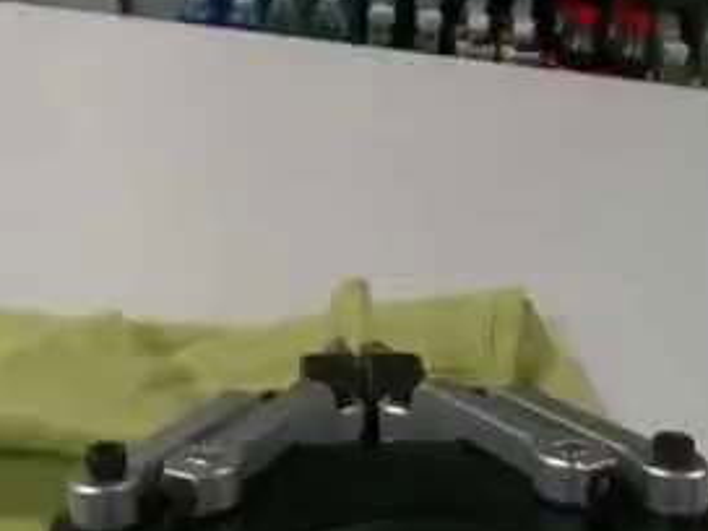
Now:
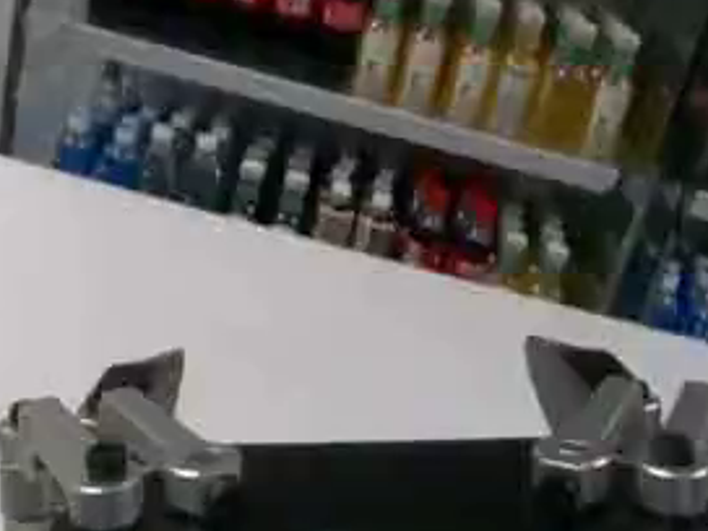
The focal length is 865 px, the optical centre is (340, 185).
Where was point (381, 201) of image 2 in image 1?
[523, 29]
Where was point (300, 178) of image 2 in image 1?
[432, 16]
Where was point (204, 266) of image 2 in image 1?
[370, 107]
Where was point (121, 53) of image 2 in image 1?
out of view
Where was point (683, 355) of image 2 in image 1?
out of view
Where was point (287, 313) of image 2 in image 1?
[472, 146]
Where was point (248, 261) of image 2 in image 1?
[416, 96]
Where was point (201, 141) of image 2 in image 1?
out of view
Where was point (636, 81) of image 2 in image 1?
out of view
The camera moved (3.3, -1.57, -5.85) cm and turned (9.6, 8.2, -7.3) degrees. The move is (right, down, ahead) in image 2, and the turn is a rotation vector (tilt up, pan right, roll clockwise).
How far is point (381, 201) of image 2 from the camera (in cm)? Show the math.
Match in image 1: (523, 29)
Lens distortion: small
Without the rotation = (523, 29) rotated by (-9.6, -8.2, 7.3) degrees = (404, 193)
Shift in x = 404 - 381 = 23 px
Pixels from centre = 404 - 340 = 64 px
Depth = (focal length · move right - pixels from centre · move ahead) / shift = (865 · 3.3 - 64 · (-5.85)) / 23 = (2854.5 - (-374.4)) / 23 = 3228.9 / 23 = 140.4 cm
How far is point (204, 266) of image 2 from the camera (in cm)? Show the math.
Match in image 1: (370, 107)
Lens distortion: small
Without the rotation = (370, 107) rotated by (-9.6, -8.2, 7.3) degrees = (246, 249)
Shift in x = 246 - 204 = 42 px
Pixels from centre = 246 - 340 = -94 px
Depth = (focal length · move right - pixels from centre · move ahead) / shift = (865 · 3.3 - (-94) · (-5.85)) / 42 = (2854.5 - 549.9) / 42 = 2304.6 / 42 = 54.9 cm
